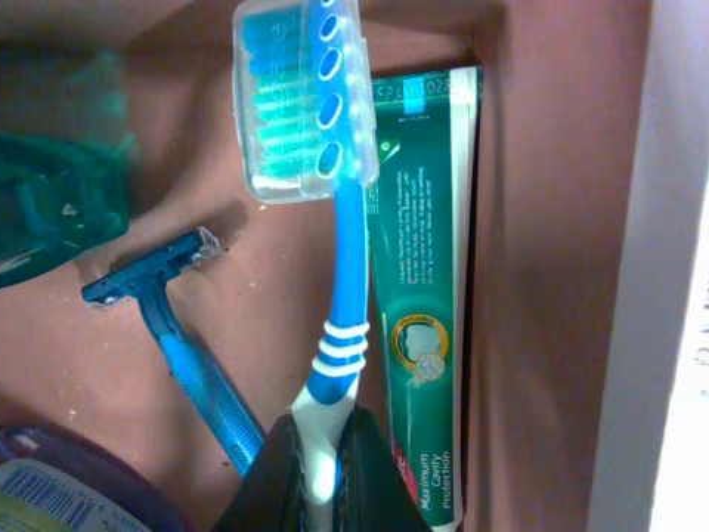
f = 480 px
**Question:** What is the distance between the camera and the surface at (403, 59)?
A: 24 millimeters
B: 131 millimeters
C: 42 millimeters
D: 74 millimeters
**Answer:** B

**Question:** Need the camera-distance difference: the surface at (302, 288) minus the surface at (377, 186).
A: 7 millimeters
B: 22 millimeters
C: 4 millimeters
D: 12 millimeters
**Answer:** B

**Question:** Between the surface at (27, 256) and the surface at (282, 393), which is at greater depth?
A: the surface at (27, 256)
B: the surface at (282, 393)
**Answer:** B

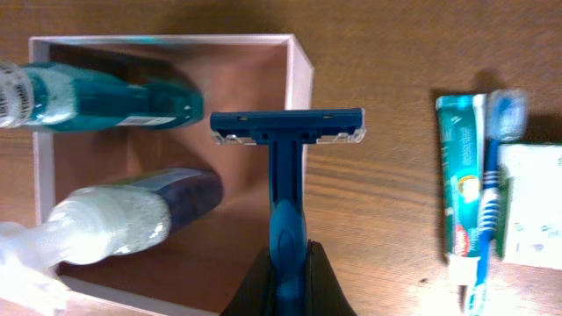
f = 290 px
**Question:** What is the distance between the camera and the surface at (241, 298)?
A: 102 millimeters
B: 62 millimeters
C: 168 millimeters
**Answer:** B

**Question:** Need the camera-distance difference: the surface at (487, 50) minus the surface at (281, 189).
A: 206 millimeters
B: 137 millimeters
C: 308 millimeters
**Answer:** B

**Question:** Between the surface at (474, 198) and the surface at (115, 33), which is at greater depth?
A: the surface at (474, 198)
B: the surface at (115, 33)
**Answer:** B

